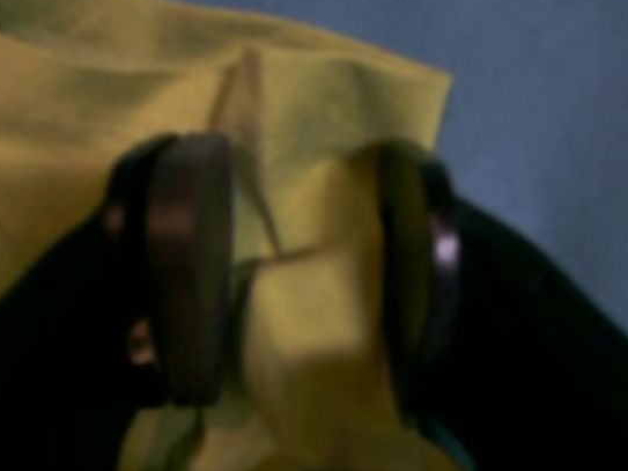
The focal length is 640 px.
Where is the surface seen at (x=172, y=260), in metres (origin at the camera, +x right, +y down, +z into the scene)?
(-0.019, 0.003, 0.086)

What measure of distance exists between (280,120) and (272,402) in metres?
0.04

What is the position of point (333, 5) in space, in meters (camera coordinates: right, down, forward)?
(0.004, -0.045, 0.122)

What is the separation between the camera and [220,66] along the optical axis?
0.389 feet

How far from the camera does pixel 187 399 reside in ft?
0.31

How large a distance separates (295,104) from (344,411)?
0.163ft

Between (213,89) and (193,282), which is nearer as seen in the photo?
(193,282)

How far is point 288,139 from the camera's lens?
0.10 meters

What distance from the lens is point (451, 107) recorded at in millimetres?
112

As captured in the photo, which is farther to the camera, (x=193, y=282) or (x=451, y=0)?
(x=451, y=0)

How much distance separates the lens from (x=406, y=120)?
0.351ft

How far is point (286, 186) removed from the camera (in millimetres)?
104

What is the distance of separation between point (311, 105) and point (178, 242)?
0.03 metres

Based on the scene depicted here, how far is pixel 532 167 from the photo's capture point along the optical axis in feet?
0.35

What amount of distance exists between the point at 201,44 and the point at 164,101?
13mm

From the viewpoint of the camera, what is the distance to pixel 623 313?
10.2cm

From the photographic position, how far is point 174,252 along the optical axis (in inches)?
3.39

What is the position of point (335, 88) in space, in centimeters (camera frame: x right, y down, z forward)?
(0.3, -2.4, 10.4)

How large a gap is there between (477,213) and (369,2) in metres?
0.05

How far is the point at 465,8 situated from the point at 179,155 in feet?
0.19
